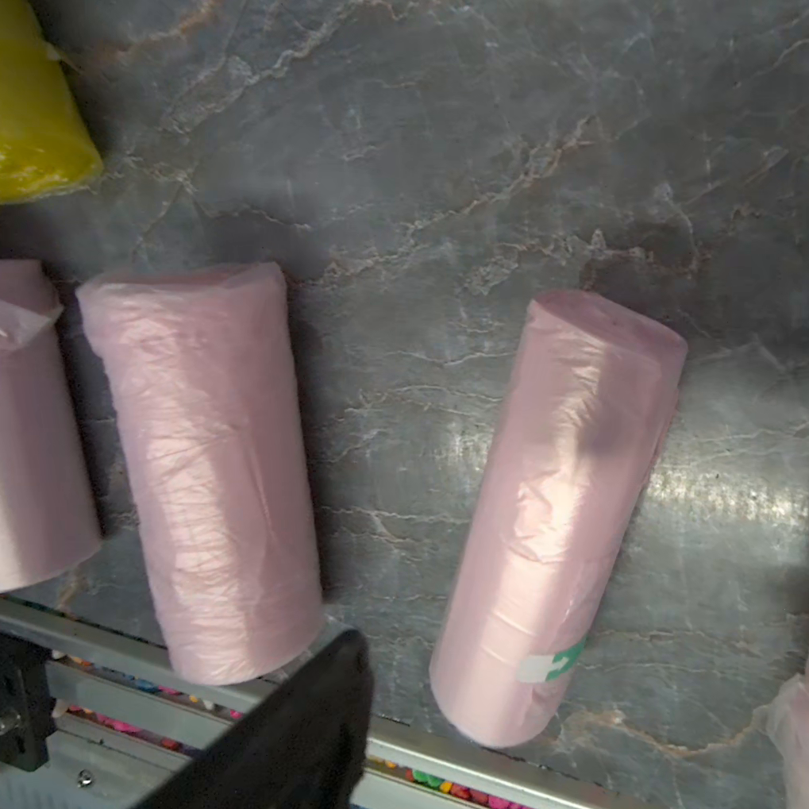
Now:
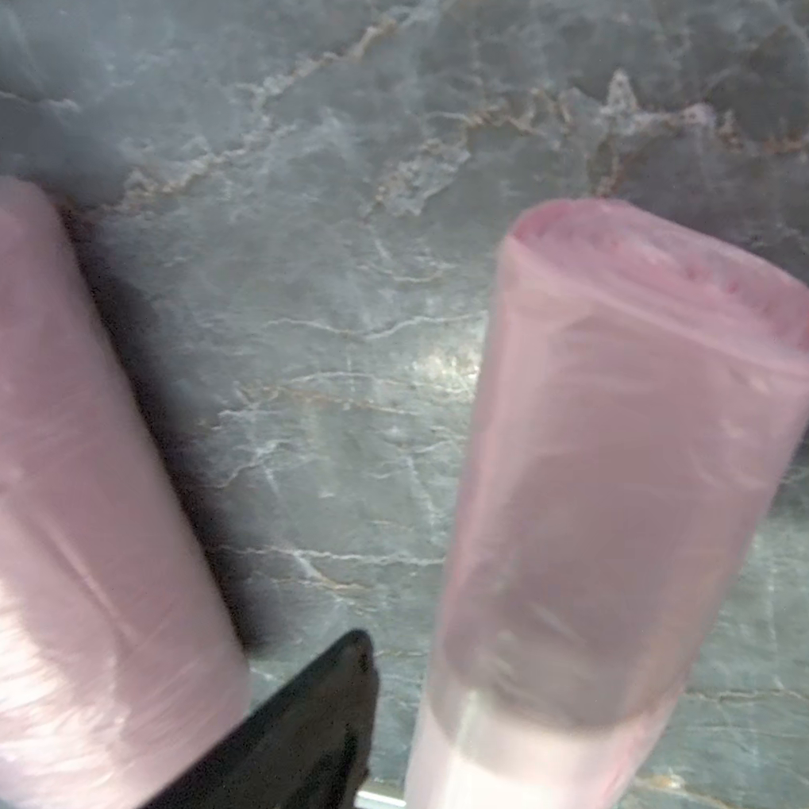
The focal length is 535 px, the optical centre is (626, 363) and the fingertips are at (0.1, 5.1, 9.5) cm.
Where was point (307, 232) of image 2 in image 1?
[422, 301]
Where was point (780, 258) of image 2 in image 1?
[678, 328]
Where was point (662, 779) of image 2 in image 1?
[608, 714]
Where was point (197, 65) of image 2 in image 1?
[381, 212]
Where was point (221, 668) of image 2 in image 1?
[311, 587]
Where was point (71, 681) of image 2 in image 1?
[239, 560]
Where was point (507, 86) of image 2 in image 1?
[541, 232]
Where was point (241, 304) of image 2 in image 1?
[375, 341]
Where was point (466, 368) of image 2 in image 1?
[502, 385]
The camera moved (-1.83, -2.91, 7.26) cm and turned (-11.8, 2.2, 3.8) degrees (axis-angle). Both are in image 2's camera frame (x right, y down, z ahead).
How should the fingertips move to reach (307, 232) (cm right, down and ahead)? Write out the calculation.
Match in image 1: (422, 301)
Lens distortion: small
Corrected for the turn = (422, 301) rotated by (11.8, -2.2, -3.8) degrees = (381, 199)
Disparity in x = 381 - 307 = 74 px
Pixels from centre = 381 - 626 = -245 px
Depth = (focal length · move right - pixels from centre · move ahead) / disparity = (535 · (-1.83) - (-245) · 7.26) / 74 = (-979.05 - (-1778.7)) / 74 = 799.65 / 74 = 10.8 cm
Right of the camera ≈ -6.5 cm
Down from the camera ≈ -2.5 cm
Offset = (right, down, depth) - fingertips = (-6.5, -2.5, 10.8) - (0.1, 5.1, 9.5) = (-6.6, -7.6, 1.3) cm
If I closed now, would that point be between the fingertips? no
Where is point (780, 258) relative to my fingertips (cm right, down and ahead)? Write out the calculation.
Match in image 1: (678, 328)
Lens distortion: small
Corrected for the turn = (678, 328) rotated by (11.8, -2.2, -3.8) degrees = (653, 212)
Disparity in x = 653 - 780 = -127 px
Pixels from centre = 653 - 626 = 27 px
Depth = (focal length · move right - pixels from centre · move ahead) / disparity = (535 · (-1.83) - 27 · 7.26) / (-127) = (-979.05 - 196.02) / (-127) = -1175.07 / (-127) = 9.3 cm
Right of the camera = (x - centre x) · depth / focal length = (780 - 626) · 9.3 / 535 = 2.7 cm
Down from the camera = (y - centre y) · depth / focal length = (258 - 363) · 9.3 / 535 = -1.8 cm
Offset = (right, down, depth) - fingertips = (2.7, -1.8, 9.3) - (0.1, 5.1, 9.5) = (2.6, -6.9, -0.2) cm
If I closed now, would that point be between the fingertips? no
